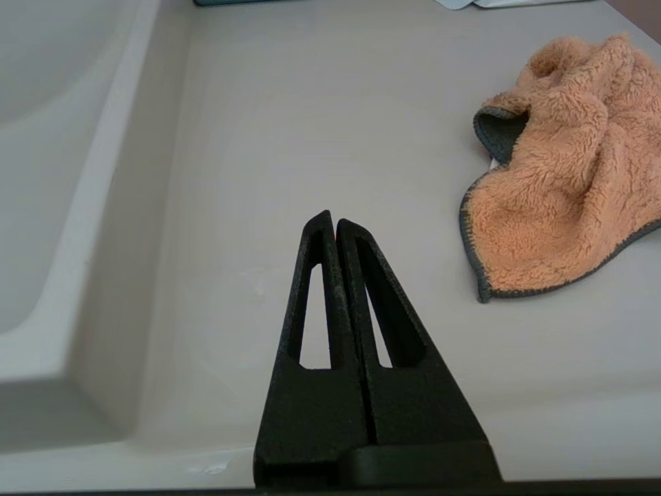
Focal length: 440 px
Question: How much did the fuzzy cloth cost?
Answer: The photo cannot show its price.

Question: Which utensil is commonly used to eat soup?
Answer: A spoon.

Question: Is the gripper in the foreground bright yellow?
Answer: No, the gripper in the foreground is black.

Question: The surface at (242, 108) is how far from the camera?
Answer: Around 30.8 centimetres.

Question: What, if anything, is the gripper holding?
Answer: The gripper is not holding anything.

Question: Which one is farther, camera-wise: the surface at (579, 31) or the counter seen at (311, 123)?
Answer: The surface at (579, 31) is the more distant one.

